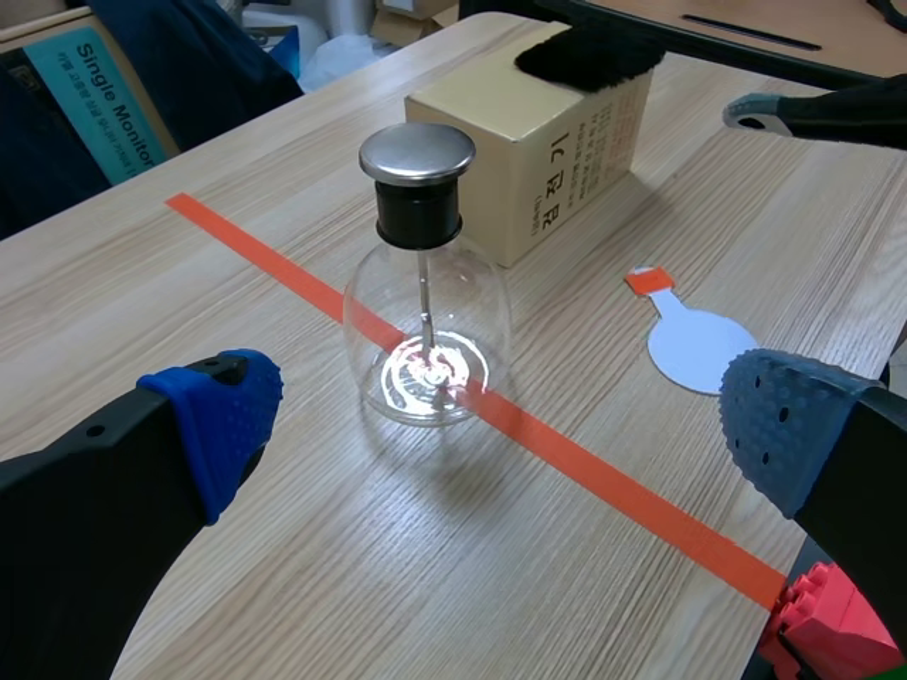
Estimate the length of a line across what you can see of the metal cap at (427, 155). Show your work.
Actual span ≈ 4.7 cm
Opposite edges: (360, 155), (474, 155)
Span in pixels = 474 - 360 = 114 px
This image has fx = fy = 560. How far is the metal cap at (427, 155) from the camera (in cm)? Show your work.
Depth = focal length · actual span / span in pixels = 560 · 4.7 / 114 = 23.1 cm
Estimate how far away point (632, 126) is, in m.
0.448
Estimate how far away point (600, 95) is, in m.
0.382
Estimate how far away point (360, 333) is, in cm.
28.7
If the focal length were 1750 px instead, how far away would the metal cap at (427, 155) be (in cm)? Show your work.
Depth = focal length · actual span / span in pixels = 1750 · 4.7 / 114 = 72.1 cm
